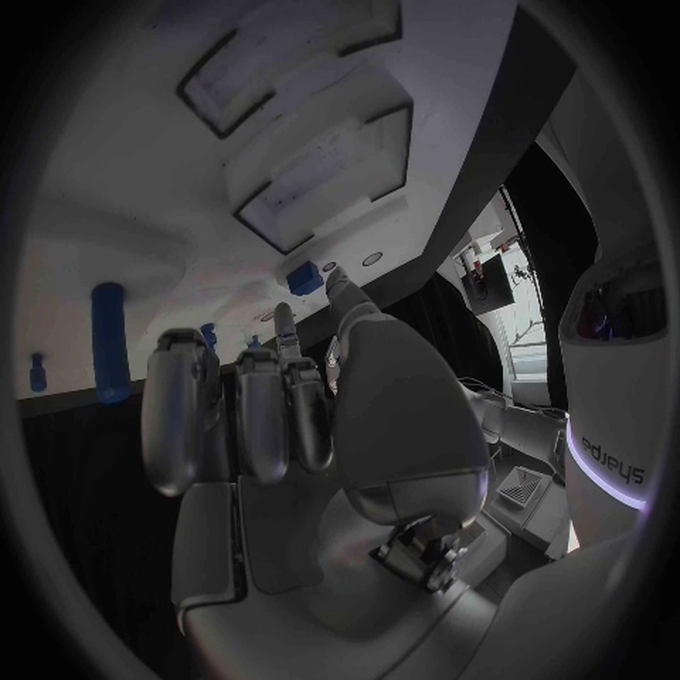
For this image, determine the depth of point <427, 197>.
5.0 inches
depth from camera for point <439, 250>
11.6 inches
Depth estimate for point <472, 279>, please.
54.4 inches
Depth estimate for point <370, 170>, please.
2.6 inches
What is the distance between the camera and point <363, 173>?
2.6 inches
